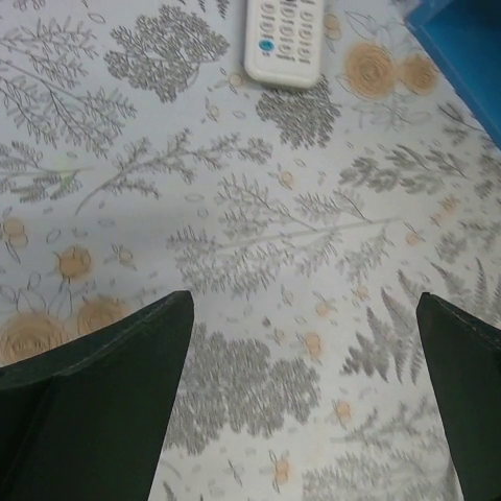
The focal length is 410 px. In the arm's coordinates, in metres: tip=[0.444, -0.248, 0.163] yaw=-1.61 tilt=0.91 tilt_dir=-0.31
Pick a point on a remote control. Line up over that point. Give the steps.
Remote control: at (283, 28)
Spot straight below the gripper: (242, 276)
Offset right in the image ≈ 0.020 m
Offset up in the image ≈ 0.157 m
Image right, in the arm's axes = (cos(yaw), sin(yaw)) = (cos(-1.61), sin(-1.61)) = (-0.039, -0.999)
Image up, in the arm's axes = (-sin(yaw), cos(yaw)) = (0.999, -0.039)
Move = offset right · image right + offset up · image up = 0.020 · (-0.039, -0.999) + 0.157 · (0.999, -0.039) = (0.156, -0.026) m
New position = tip + move = (0.444, -0.248) + (0.156, -0.026) = (0.600, -0.274) m
Distance to move = √(0.156² + (-0.026)²) = 0.158 m
Lined up already (within 0.02 m)? 0.158 ≥ 0.02, so no
